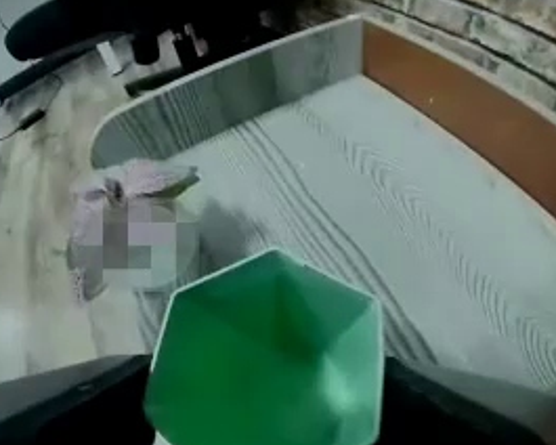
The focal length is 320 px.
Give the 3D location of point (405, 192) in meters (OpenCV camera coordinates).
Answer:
(0.093, -0.022, 0.223)

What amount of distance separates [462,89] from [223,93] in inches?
7.86

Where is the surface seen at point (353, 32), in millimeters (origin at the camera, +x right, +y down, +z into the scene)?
(77, -188, 283)

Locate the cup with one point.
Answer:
(267, 376)

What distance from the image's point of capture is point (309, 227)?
0.219 metres

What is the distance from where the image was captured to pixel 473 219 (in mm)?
201

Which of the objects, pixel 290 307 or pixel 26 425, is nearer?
pixel 26 425

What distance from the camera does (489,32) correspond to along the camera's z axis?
0.391 metres

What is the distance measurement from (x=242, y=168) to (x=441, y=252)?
0.543 feet

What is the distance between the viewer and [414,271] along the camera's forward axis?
0.188 metres

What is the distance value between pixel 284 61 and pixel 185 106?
0.327ft

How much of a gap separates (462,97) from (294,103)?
0.155 m

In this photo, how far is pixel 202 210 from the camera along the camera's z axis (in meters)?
0.242

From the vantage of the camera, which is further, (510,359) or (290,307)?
(510,359)

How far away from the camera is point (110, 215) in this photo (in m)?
0.160

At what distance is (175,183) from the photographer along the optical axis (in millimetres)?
166

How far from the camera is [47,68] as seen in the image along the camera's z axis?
1.482m

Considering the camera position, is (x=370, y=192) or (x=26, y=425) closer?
(x=26, y=425)
